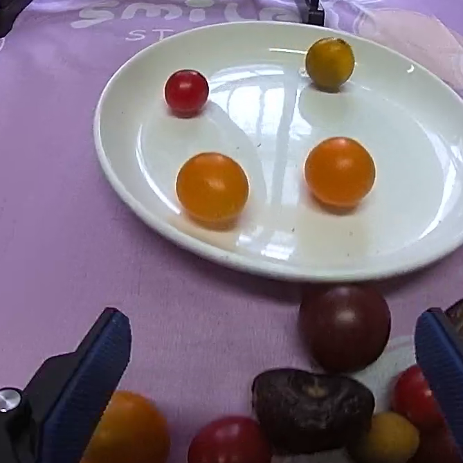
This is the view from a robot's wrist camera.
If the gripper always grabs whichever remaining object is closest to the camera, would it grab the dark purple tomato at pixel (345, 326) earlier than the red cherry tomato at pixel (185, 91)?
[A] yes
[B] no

[A] yes

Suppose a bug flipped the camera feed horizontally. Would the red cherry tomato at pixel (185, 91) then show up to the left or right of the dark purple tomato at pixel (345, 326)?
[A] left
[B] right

[B] right

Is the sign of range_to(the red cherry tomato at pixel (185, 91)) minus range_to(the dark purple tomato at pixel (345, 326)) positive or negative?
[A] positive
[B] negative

[A] positive

